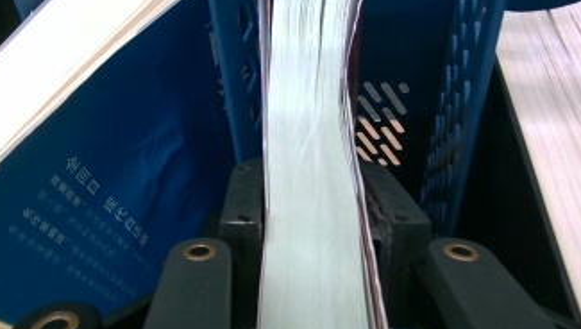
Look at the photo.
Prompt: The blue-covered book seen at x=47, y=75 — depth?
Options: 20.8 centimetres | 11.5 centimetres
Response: 11.5 centimetres

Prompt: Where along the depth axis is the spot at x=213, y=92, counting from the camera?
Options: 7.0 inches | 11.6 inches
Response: 7.0 inches

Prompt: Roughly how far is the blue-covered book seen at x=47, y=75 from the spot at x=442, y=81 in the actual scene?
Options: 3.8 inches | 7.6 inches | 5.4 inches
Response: 7.6 inches

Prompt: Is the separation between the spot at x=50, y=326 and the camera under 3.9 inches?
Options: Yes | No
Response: Yes

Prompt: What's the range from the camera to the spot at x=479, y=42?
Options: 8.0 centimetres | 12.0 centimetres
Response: 12.0 centimetres

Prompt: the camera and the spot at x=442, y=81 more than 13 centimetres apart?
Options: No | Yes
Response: Yes

